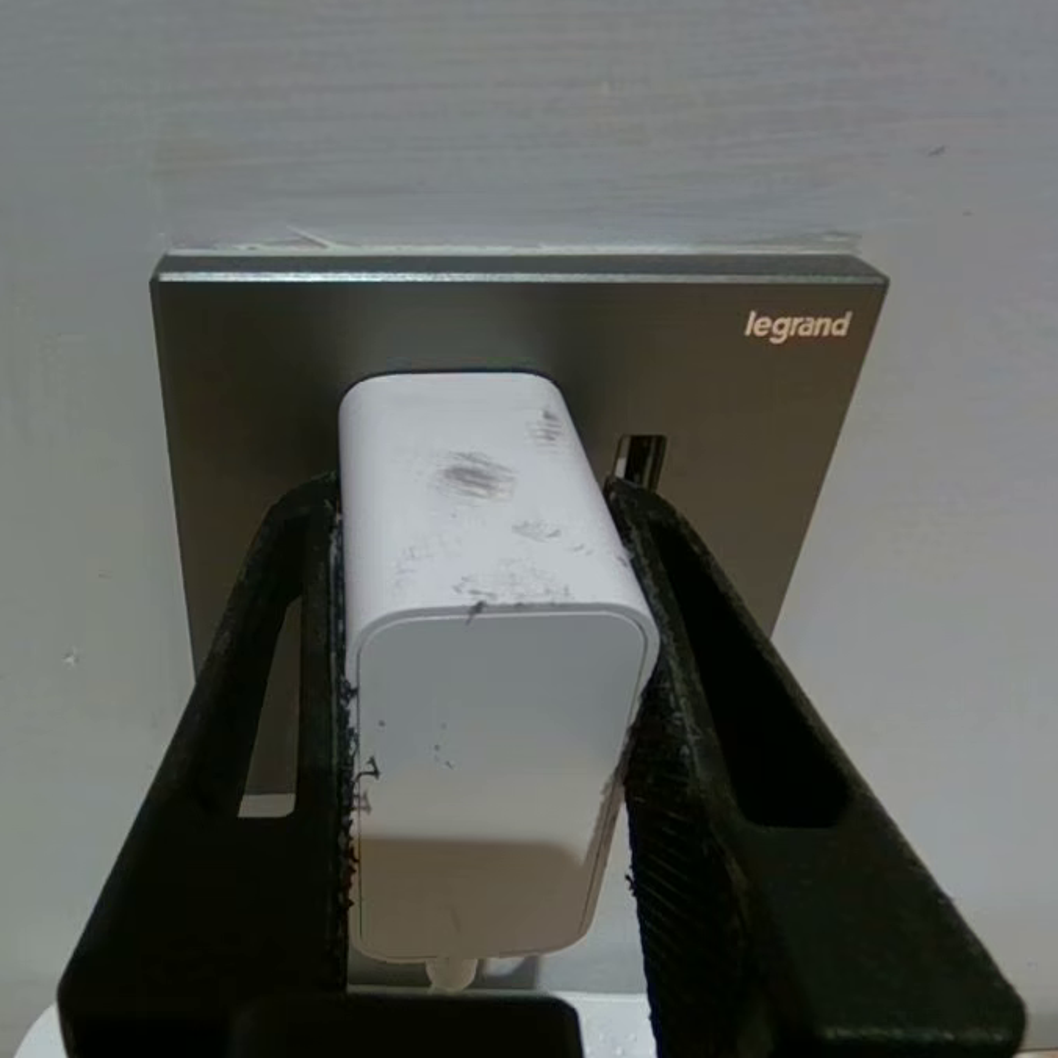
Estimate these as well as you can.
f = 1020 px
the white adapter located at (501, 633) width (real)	2.9 cm
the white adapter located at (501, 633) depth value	9.4 cm
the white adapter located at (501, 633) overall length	6.9 cm
